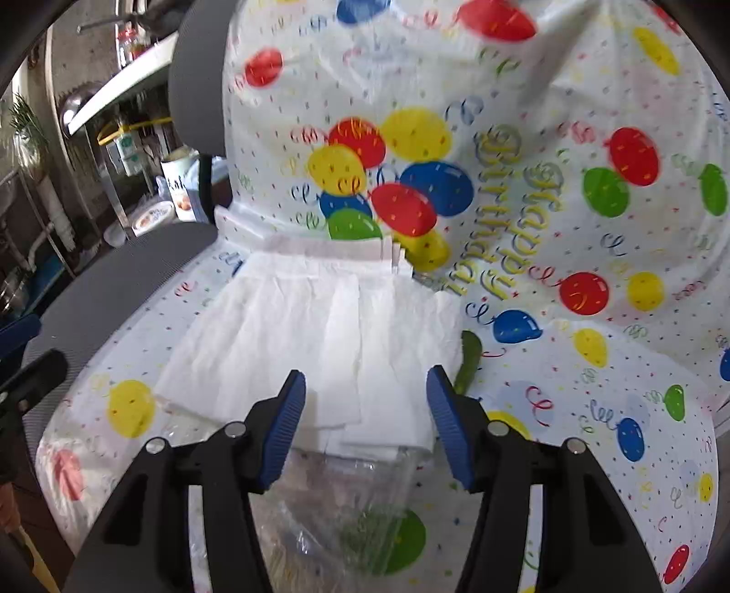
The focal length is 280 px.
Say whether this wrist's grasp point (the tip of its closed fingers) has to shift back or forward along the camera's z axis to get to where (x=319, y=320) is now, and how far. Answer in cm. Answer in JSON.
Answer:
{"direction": "forward", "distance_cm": 3.2}

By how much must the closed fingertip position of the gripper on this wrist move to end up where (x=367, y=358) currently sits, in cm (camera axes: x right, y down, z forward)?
(0.0, -1.1, 0.9)

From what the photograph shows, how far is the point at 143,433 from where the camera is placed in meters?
0.128

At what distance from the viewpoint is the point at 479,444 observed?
2.78 inches

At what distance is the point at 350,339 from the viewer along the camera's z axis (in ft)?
0.490

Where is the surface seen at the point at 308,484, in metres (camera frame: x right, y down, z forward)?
(-0.027, 0.087, 0.116)

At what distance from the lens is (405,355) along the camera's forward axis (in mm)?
138

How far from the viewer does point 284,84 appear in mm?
169

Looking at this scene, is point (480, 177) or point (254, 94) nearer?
point (480, 177)

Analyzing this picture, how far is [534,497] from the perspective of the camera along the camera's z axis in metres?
0.108

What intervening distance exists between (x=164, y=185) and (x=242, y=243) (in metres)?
1.285

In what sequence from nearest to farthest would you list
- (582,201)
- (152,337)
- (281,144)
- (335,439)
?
(335,439) < (582,201) < (152,337) < (281,144)

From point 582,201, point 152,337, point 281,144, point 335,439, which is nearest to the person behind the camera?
point 335,439

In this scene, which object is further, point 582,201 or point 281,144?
point 281,144

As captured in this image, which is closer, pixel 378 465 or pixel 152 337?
pixel 378 465

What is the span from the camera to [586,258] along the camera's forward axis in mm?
165

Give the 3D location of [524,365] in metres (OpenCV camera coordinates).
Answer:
(0.113, 0.041, 0.174)

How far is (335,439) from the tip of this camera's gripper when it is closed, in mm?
30

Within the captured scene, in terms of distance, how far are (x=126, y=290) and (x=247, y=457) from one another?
10.39 inches

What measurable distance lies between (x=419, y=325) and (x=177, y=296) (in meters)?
0.208

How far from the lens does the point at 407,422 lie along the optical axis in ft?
0.373

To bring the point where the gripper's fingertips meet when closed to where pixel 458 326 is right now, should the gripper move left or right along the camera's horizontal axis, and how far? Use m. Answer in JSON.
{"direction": "right", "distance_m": 0.055}

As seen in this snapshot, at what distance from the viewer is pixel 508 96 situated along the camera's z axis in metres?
0.113

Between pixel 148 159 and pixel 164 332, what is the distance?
4.871 feet

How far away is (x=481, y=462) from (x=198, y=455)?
82 mm

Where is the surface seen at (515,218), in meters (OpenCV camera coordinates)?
(0.110, -0.065, 0.177)

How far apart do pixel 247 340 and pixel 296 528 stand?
0.342 ft
